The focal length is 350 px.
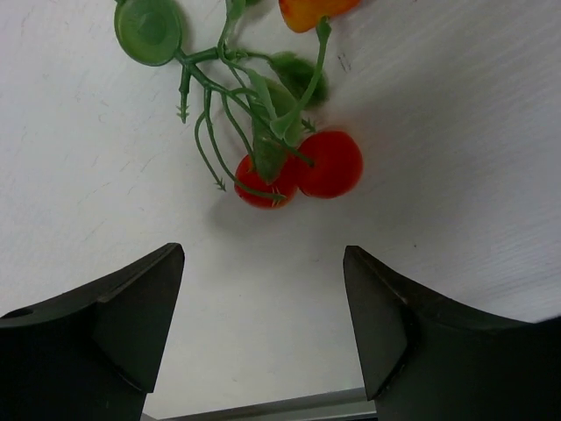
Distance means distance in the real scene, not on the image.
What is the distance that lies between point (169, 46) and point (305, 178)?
0.212 feet

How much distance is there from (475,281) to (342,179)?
93 millimetres

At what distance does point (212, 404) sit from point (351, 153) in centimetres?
34.2

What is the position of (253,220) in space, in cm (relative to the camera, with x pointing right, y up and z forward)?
(-1.0, -0.3, 16.5)

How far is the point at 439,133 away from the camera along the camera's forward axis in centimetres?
11.9

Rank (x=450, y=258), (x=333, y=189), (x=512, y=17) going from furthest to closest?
(x=450, y=258) → (x=333, y=189) → (x=512, y=17)

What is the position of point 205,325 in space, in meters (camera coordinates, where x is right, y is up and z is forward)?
(-0.049, -0.081, 0.248)

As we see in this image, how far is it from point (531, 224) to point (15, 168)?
0.24 m

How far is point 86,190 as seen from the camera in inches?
6.88

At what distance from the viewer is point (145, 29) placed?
11.2 centimetres

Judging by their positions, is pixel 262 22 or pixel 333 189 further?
pixel 333 189

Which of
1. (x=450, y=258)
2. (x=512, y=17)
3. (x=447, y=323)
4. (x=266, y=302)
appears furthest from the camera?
(x=266, y=302)

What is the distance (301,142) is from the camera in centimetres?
12.5

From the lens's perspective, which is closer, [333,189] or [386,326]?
[386,326]

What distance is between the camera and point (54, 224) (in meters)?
0.20

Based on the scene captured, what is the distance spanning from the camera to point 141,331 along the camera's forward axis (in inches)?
4.16

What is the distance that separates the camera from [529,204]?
13.0cm

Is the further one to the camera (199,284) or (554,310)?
(199,284)

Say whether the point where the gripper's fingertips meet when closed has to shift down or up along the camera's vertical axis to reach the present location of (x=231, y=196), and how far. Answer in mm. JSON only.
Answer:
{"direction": "up", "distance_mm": 24}

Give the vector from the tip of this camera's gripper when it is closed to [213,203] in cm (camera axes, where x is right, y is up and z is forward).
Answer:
(-2.3, 2.2, 1.3)

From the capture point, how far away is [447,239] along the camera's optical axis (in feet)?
0.49

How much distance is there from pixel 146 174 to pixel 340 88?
9.6 centimetres

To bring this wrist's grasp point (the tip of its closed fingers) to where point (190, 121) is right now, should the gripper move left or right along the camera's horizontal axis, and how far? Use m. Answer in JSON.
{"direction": "left", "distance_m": 0.027}

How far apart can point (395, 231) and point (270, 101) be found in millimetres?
83

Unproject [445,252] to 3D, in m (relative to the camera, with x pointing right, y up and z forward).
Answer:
(0.078, -0.017, 0.154)

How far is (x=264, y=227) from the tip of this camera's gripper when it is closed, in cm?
2.0

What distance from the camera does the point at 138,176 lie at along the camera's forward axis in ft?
0.53
